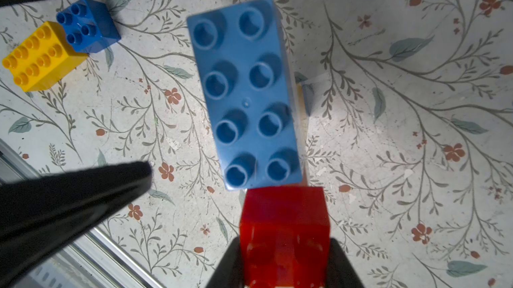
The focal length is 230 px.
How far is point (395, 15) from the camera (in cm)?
17.3
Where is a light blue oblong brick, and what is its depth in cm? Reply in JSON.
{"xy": [246, 92], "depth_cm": 8.0}
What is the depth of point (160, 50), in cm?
20.4
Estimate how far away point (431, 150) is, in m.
0.19
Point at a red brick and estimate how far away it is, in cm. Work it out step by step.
Position in the image: (283, 228)
Edges: (240, 240), (329, 240)
Size in the image = 329 - 240 = 89 px
Physical size ≈ 3.1 cm
Depth = focal length · physical size / size in the image = 230 · 3.1 / 89 = 8.0 cm
